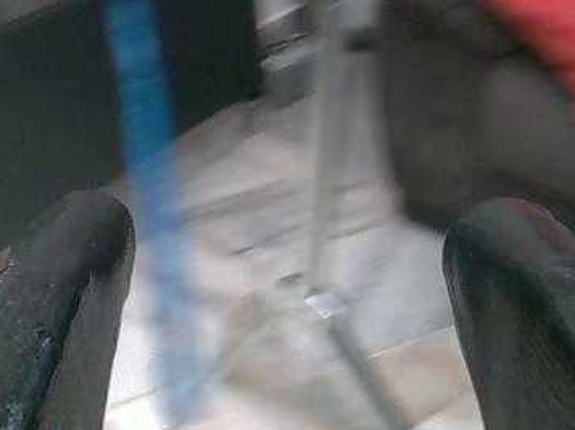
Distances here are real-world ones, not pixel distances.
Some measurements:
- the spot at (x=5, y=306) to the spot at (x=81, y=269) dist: 0.010 metres
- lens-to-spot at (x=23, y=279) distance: 0.070 metres
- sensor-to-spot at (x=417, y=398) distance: 0.905 metres
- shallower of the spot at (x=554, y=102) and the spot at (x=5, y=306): the spot at (x=5, y=306)
